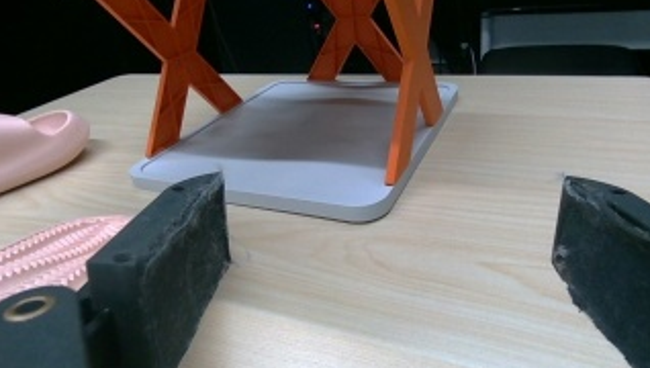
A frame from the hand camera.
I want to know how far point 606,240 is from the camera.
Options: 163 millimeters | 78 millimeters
78 millimeters
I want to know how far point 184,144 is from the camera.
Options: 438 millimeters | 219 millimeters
438 millimeters
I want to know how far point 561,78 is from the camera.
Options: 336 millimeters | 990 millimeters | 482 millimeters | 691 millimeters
482 millimeters
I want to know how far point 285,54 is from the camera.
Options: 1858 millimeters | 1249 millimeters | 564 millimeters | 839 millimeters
1858 millimeters
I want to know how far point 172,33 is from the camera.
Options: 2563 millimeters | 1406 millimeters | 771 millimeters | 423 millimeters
423 millimeters
